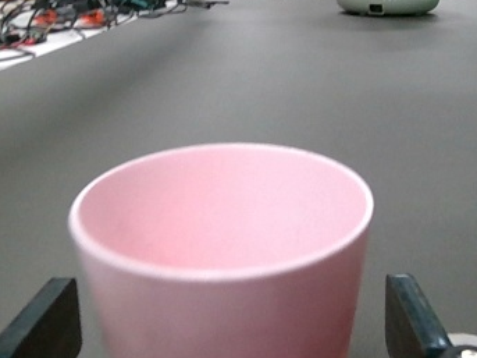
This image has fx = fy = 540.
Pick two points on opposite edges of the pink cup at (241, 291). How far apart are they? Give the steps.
Actual size ≈ 6.2 cm
Edge pixels: (92, 291), (358, 291)
Apparent size = 358 − 92 = 266 px
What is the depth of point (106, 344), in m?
0.130
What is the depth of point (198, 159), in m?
0.155
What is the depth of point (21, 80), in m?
0.648
